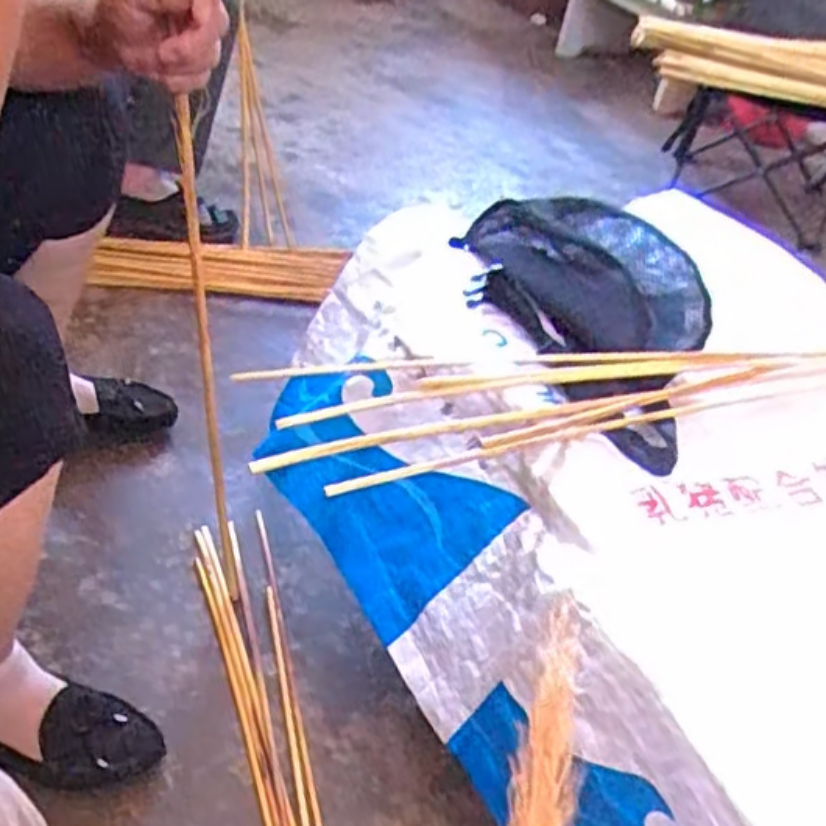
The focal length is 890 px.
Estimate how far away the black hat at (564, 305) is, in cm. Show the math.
Edges: (449, 240), (676, 461)
Actual span ≈ 30.0 cm
Span in the image = √((676 − 449)² + (461 − 240)²) = 317 px
Distance from the camera = focal length × actual span ÷ span in the image = 890 × 30.0 ÷ 317 = 84.2 cm
